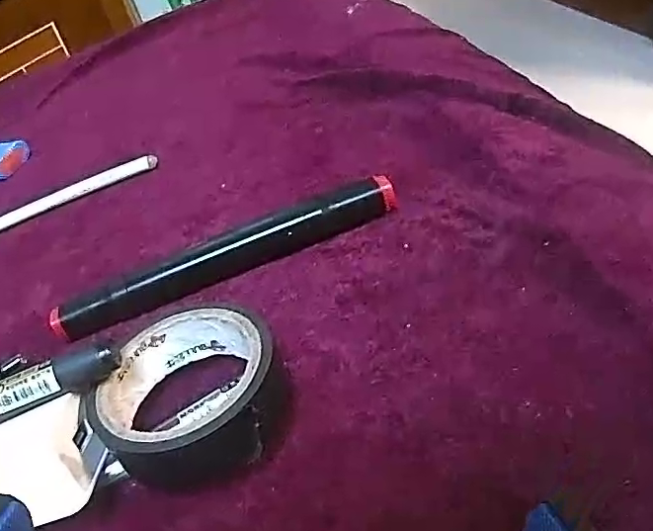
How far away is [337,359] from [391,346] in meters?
0.018

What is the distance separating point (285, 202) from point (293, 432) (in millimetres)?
125

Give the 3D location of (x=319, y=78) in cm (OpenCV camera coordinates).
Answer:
(-0.3, -11.7, 36.9)

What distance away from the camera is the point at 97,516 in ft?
0.547

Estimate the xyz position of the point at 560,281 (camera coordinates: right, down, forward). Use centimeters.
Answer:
(7.8, 0.4, 19.2)

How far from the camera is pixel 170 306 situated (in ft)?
0.775

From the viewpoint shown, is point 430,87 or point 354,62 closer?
point 430,87

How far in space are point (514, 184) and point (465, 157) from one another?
32mm

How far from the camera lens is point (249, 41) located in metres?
0.467

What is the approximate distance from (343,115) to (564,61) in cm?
196.9

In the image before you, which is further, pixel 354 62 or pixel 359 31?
pixel 359 31

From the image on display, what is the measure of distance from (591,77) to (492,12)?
2.634 ft

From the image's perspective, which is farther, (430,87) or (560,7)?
(560,7)

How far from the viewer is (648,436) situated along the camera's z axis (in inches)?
5.61

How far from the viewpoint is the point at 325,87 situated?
360 mm

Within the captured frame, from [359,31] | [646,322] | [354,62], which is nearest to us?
[646,322]

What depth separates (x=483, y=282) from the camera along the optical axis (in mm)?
205

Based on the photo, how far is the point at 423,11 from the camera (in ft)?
8.635

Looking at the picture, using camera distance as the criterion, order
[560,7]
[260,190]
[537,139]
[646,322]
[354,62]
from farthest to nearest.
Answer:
[560,7] > [354,62] > [260,190] > [537,139] > [646,322]

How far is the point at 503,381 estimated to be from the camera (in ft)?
0.562

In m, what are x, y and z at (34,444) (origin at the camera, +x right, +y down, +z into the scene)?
(-0.085, 0.051, 0.157)

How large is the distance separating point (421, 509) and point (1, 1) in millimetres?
1224

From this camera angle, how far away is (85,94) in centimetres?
49.0
